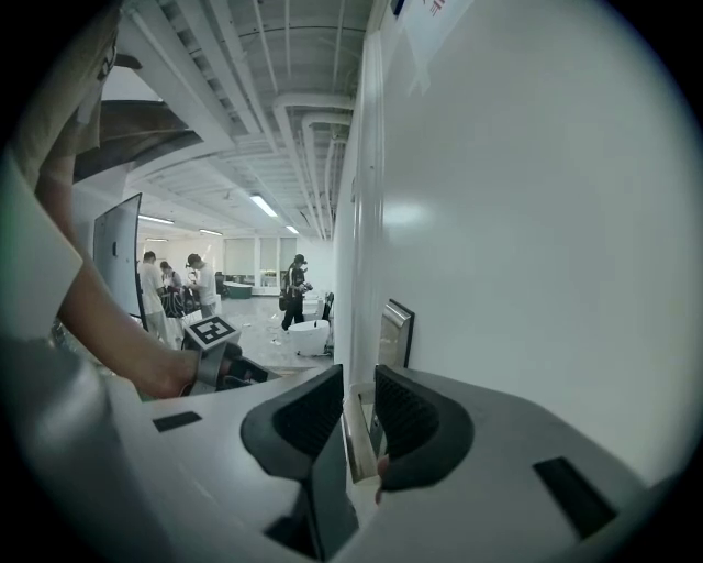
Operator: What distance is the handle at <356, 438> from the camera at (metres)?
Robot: It's about 0.134 m away.
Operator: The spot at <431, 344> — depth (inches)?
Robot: It's roughly 5.2 in from the lens.
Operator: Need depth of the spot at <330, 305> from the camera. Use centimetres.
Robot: Depth: 330.1 cm.
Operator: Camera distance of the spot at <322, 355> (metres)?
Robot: Somewhere near 2.598 m.
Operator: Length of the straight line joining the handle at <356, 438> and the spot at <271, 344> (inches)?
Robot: Best guess: 125.5 in.
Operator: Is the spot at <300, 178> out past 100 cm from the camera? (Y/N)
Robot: Y
